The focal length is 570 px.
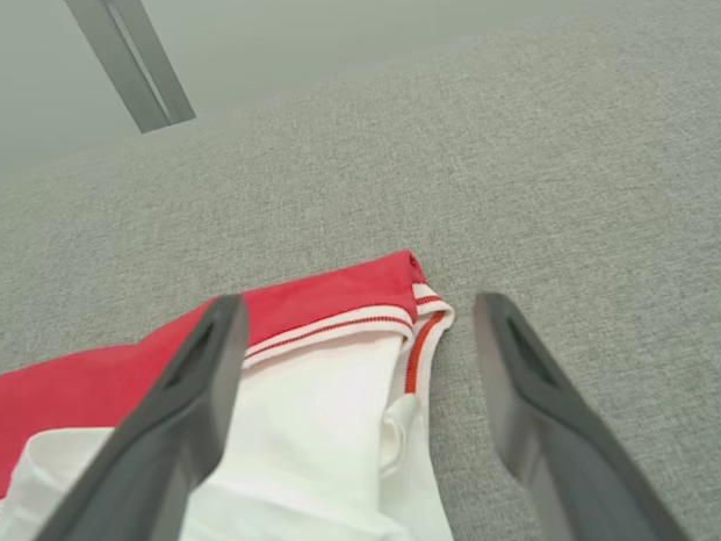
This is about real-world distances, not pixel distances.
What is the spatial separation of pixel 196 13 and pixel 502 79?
44.5 centimetres

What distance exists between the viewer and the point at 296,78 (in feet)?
2.308

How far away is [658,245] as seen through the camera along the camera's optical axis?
21.9 cm

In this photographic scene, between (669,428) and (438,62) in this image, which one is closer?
(669,428)

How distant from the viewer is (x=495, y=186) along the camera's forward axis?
0.866 feet

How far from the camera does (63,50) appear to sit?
652mm

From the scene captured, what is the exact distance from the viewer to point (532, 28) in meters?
0.389

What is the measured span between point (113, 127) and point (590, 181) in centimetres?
64.1

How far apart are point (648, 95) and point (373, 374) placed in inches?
8.53

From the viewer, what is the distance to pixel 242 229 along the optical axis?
0.924 ft

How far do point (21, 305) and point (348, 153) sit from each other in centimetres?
18.6

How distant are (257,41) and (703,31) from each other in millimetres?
486

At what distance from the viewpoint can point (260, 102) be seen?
40.8 cm

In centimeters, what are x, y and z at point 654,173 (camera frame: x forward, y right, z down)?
(24.7, 12.5, -4.1)

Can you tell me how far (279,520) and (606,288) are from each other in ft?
0.456

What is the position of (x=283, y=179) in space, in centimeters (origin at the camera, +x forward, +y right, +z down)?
(30.9, -4.1, -4.9)

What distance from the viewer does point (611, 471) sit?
0.233 ft

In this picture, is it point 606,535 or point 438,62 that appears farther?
point 438,62

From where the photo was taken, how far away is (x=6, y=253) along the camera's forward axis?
32.3 centimetres

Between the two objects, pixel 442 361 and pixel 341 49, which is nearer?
pixel 442 361

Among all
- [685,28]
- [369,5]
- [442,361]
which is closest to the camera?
[442,361]

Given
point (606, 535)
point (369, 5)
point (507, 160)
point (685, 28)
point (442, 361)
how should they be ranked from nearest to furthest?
1. point (606, 535)
2. point (442, 361)
3. point (507, 160)
4. point (685, 28)
5. point (369, 5)

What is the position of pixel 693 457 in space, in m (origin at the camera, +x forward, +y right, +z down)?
(0.164, 0.094, 0.053)
